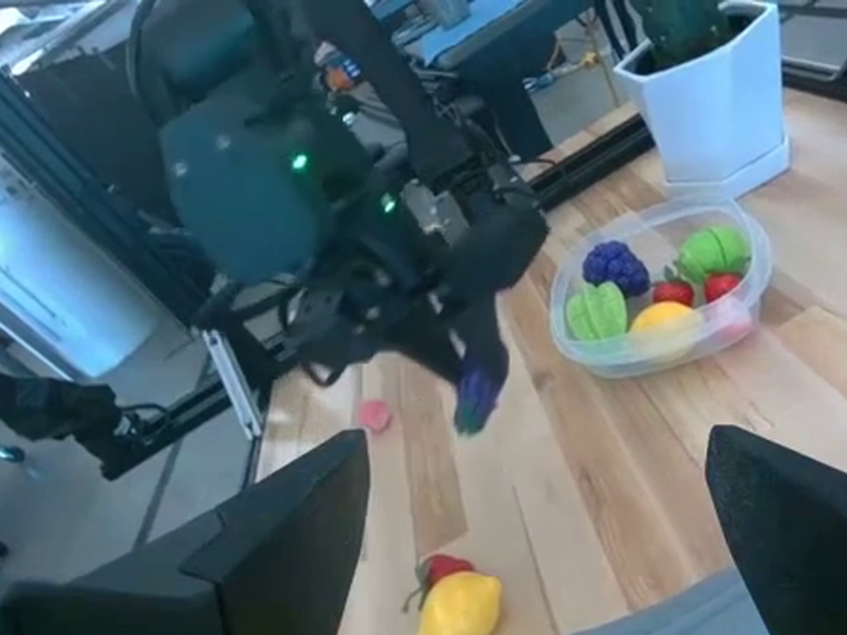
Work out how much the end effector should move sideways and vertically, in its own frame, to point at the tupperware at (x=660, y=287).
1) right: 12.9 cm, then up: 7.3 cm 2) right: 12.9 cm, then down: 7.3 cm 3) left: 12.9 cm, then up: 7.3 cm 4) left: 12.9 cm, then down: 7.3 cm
2
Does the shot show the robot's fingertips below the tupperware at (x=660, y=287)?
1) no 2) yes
2
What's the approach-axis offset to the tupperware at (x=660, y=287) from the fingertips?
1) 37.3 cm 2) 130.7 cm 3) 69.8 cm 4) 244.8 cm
1
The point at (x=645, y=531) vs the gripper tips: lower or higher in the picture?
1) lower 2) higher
1
